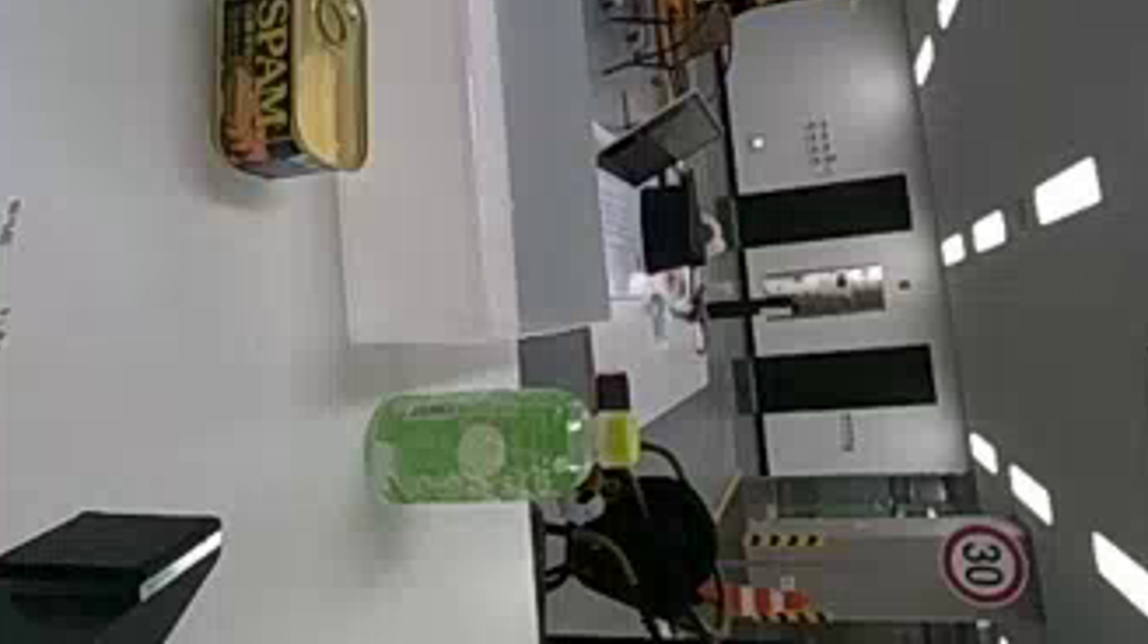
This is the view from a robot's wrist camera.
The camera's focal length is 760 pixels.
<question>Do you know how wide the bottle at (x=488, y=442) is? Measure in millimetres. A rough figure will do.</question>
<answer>59mm</answer>
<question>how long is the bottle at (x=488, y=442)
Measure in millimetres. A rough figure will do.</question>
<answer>155mm</answer>
